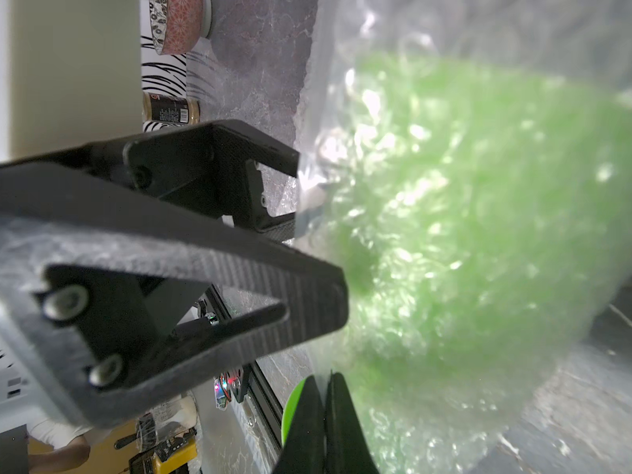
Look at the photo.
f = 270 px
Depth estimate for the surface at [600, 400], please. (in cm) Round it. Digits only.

9

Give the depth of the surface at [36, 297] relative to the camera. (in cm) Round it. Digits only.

6

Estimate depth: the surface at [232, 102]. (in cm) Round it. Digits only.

33

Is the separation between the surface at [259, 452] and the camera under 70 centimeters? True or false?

true

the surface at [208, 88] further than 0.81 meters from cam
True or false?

false

